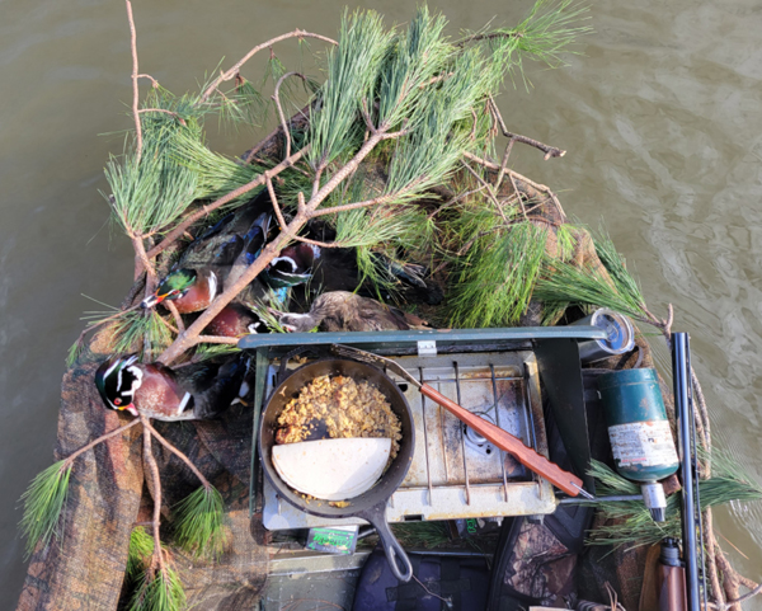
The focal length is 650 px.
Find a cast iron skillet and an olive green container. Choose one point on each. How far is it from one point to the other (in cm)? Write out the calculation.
Cast iron skillet: at (386, 482), depth ≈ 89.2 cm
Olive green container: at (638, 424), depth ≈ 91.5 cm
Gap in the image plane ≈ 36.3 cm
Depth gap = 91.5 − 89.2 = 2.3 cm
Total distance = √(gap in the image plane² + depth gap²) = √(36.3² + 2.3²) = 36.4 cm
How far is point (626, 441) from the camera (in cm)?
92.4
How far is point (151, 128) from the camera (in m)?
1.08
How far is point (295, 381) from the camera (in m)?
0.94
